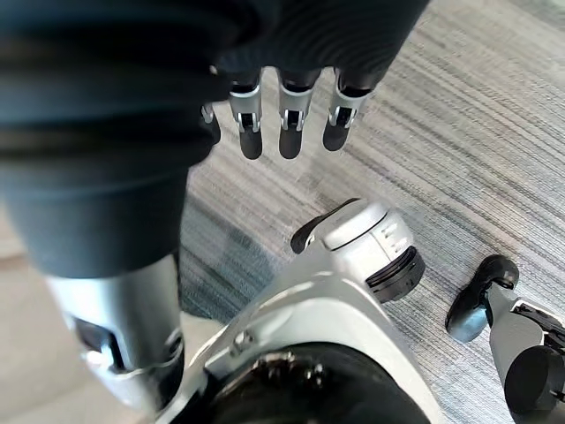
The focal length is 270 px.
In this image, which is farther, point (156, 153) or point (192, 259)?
point (192, 259)

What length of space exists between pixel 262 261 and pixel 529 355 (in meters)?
0.47

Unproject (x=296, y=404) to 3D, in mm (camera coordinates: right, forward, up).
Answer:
(6, 81, -55)

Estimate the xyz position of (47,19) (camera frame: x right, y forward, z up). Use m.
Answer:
(-0.033, 0.038, 0.030)

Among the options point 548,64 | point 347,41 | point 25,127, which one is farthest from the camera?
point 548,64

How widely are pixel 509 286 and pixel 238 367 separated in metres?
0.62

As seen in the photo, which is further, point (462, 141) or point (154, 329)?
point (462, 141)

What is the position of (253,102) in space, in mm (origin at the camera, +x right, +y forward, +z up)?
(-12, 151, 68)

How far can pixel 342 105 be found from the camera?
0.14 m

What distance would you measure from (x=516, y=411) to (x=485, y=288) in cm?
27.8

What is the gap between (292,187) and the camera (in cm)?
60.8

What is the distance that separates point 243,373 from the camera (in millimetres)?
98

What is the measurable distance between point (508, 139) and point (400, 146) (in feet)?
0.64

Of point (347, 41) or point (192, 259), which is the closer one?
point (347, 41)

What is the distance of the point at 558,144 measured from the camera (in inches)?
19.24

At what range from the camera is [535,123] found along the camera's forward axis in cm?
49.5

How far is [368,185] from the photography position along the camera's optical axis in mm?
574

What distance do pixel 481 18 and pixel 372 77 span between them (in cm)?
62.9

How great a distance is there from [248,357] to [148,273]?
0.196ft

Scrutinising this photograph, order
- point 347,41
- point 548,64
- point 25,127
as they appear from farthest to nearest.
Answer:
point 548,64 > point 347,41 > point 25,127

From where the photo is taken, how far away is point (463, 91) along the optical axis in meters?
0.52

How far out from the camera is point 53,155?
47 mm

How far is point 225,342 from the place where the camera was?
0.12 meters
